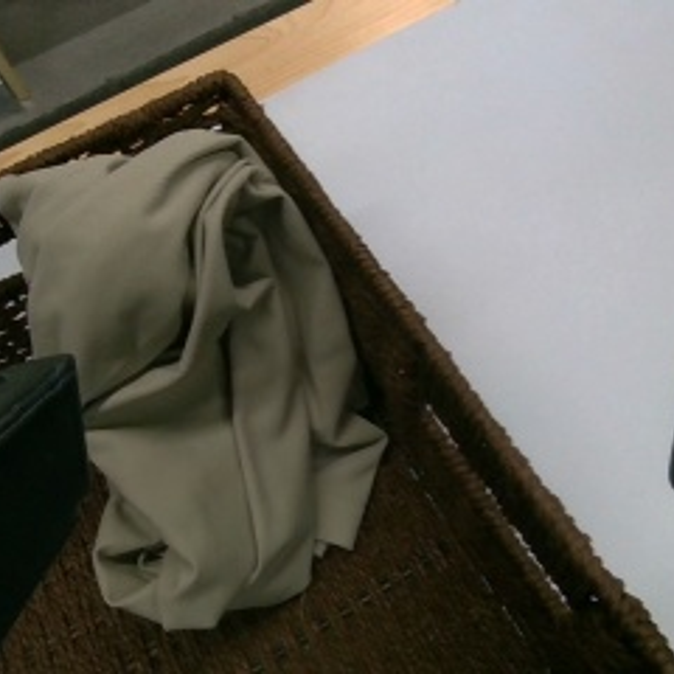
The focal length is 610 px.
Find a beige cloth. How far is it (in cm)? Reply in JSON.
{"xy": [183, 293], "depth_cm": 19.9}
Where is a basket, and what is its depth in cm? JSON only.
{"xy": [470, 588], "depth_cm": 25.4}
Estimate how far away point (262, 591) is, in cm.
23.9
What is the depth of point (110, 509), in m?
0.24
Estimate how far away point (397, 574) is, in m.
0.26
